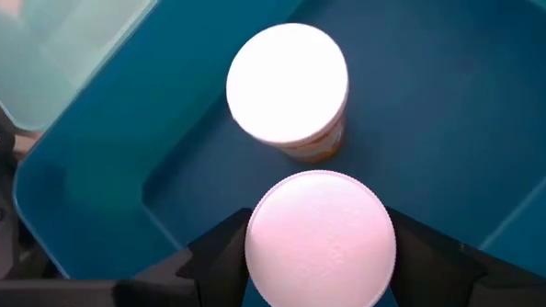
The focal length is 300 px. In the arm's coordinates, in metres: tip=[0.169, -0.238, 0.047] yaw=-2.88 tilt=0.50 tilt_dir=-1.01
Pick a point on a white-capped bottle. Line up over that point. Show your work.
White-capped bottle: at (320, 247)
Going straight down, the gripper lands at: (312, 220)
Error right in the image ~ 0.003 m
Error up in the image ~ -0.007 m
Image right, in the arm's axes = (cos(yaw), sin(yaw)) = (cos(-2.88), sin(-2.88)) = (-0.966, -0.259)
Image up, in the arm's axes = (-sin(yaw), cos(yaw)) = (0.259, -0.966)
Move = error right * image right + error up * image up = 0.003 * (-0.966, -0.259) + (-0.007) * (0.259, -0.966) = (-0.005, 0.006) m
New position = tip + move = (0.169, -0.238) + (-0.005, 0.006) = (0.164, -0.232) m
Distance to move = sqrt((-0.005)**2 + 0.006**2) = 0.008 m
Lined up to begin with (within 0.02 m)? 0.008 < 0.02, so yes
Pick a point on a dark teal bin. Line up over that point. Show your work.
Dark teal bin: at (466, 119)
Going straight down, the gripper lands at: (312, 220)
Error right in the image ~ 0.080 m
Error up in the image ~ 0.051 m
Image right, in the arm's axes = (cos(yaw), sin(yaw)) = (cos(-2.88), sin(-2.88)) = (-0.966, -0.259)
Image up, in the arm's axes = (-sin(yaw), cos(yaw)) = (0.259, -0.966)
Move = error right * image right + error up * image up = 0.080 * (-0.966, -0.259) + 0.051 * (0.259, -0.966) = (-0.064, -0.070) m
New position = tip + move = (0.169, -0.238) + (-0.064, -0.070) = (0.105, -0.308) m
Distance to move = sqrt((-0.064)**2 + (-0.070)**2) = 0.095 m
Lined up to begin with (within 0.02 m)? 0.095 >= 0.02, so no
